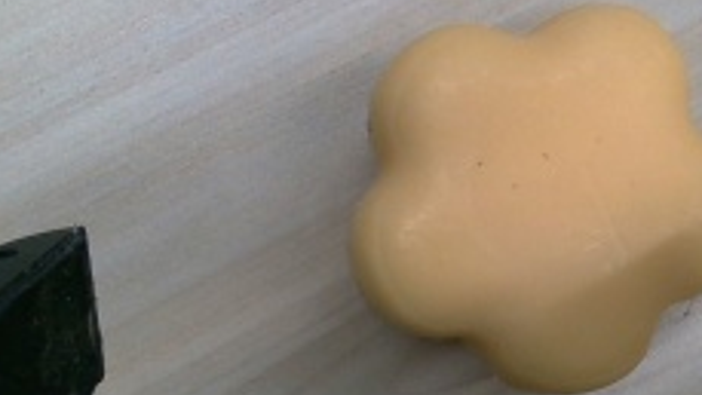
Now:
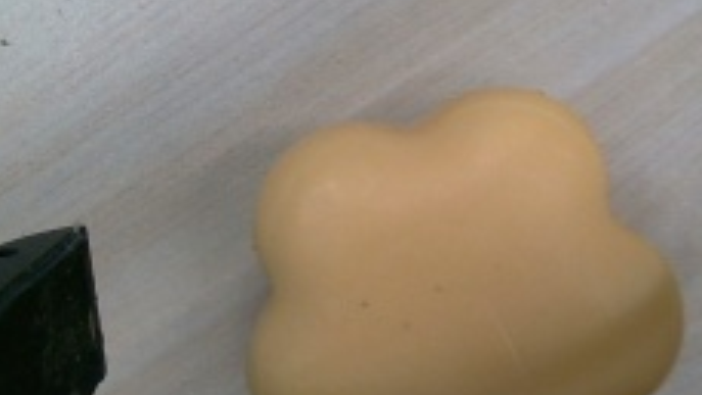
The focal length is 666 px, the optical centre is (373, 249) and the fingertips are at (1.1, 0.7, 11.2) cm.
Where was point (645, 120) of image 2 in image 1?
out of view
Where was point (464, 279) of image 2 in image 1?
[563, 159]
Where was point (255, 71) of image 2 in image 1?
[364, 4]
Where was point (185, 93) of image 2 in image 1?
[298, 17]
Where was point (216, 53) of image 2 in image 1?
out of view
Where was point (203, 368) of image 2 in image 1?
[286, 268]
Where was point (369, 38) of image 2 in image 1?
out of view
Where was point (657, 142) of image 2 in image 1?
out of view
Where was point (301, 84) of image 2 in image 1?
[404, 19]
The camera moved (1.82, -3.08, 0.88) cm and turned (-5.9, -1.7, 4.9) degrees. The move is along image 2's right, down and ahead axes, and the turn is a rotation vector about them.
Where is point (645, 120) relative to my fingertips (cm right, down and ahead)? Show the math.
Same point in image 1: out of view, so can't triangulate
Depth: about 11.9 cm
Right of the camera = (x - centre x) * depth / focal length = (645 - 373) * 11.9 / 666 = 4.9 cm
Down from the camera = (y - centre y) * depth / focal length = (120 - 249) * 11.9 / 666 = -2.3 cm
Offset = (right, down, depth) - fingertips = (4.9, -2.3, 11.9) - (1.1, 0.7, 11.2) = (3.8, -3.0, 0.7) cm
If I closed now, would that point be between the fingertips? no
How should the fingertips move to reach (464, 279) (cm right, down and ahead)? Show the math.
Same point in image 1: (563, 159)
Lens distortion: small
Corrected for the turn = (563, 159) rotated by (5.9, 1.7, -4.9) degrees = (577, 69)
Disparity in y = 69 - 279 = -210 px
Pixels from centre = 69 - 249 = -180 px
Depth = (focal length * move down - pixels from centre * move ahead) / disparity = (666 * (-3.08) - (-180) * 0.88) / (-210) = (-2051.28 - (-158.4)) / (-210) = -1892.88 / (-210) = 9.0 cm
Right of the camera = (x - centre x) * depth / focal length = (464 - 373) * 9.0 / 666 = 1.2 cm
Down from the camera = (y - centre y) * depth / focal length = (279 - 249) * 9.0 / 666 = 0.4 cm
Offset = (right, down, depth) - fingertips = (1.2, 0.4, 9.0) - (1.1, 0.7, 11.2) = (0.1, -0.3, -2.2) cm
If I closed now, would that point be between the fingertips? yes
